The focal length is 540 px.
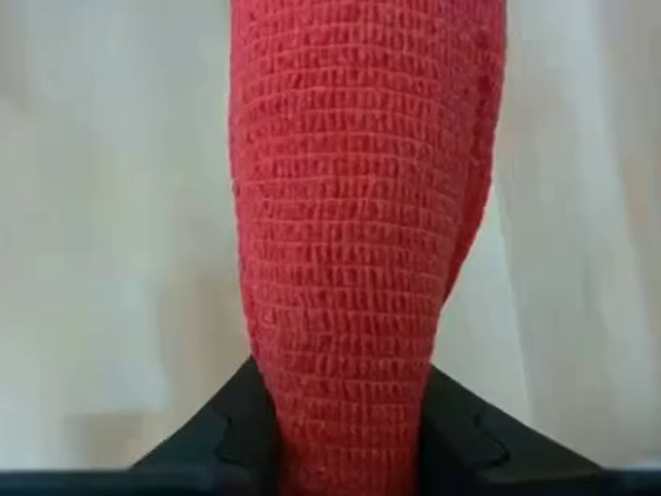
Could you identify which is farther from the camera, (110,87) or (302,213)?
(110,87)

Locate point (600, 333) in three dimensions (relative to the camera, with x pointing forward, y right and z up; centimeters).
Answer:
(22.9, 11.0, -3.5)

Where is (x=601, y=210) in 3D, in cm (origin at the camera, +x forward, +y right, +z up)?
(23.5, 11.2, 1.5)

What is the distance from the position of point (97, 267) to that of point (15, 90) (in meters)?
0.089

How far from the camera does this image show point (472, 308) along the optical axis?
0.229m

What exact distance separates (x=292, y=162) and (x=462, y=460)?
4.0cm

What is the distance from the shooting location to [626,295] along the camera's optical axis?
0.760ft

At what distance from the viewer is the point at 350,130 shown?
0.065 m

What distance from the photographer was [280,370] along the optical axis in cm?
6.9

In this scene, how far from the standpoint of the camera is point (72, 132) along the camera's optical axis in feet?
0.753

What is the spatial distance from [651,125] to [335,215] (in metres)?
0.223

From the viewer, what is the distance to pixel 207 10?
23.7 centimetres

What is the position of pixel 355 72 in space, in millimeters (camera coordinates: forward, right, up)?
(65, 3, 21)

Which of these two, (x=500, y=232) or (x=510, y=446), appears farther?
(x=500, y=232)

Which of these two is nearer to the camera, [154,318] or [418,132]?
[418,132]

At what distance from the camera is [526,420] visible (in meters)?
0.225

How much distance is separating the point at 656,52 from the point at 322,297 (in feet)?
0.786

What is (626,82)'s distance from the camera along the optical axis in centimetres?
24.0

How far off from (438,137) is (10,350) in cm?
22.1

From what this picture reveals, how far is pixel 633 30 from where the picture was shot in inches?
9.51

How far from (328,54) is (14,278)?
0.212 m
